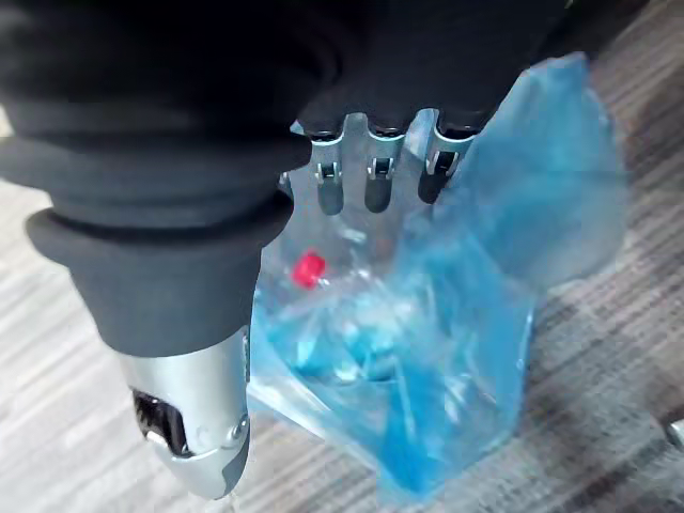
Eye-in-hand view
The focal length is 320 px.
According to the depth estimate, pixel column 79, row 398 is 54 centimeters from the camera.
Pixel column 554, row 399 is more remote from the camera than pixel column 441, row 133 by 18 centimeters.
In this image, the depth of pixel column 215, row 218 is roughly 6 centimeters.
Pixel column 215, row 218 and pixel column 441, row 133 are 9 centimeters apart.
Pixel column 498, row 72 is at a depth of 6 centimeters.
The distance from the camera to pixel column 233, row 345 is 8 centimeters.
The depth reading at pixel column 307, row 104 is 6 centimeters.
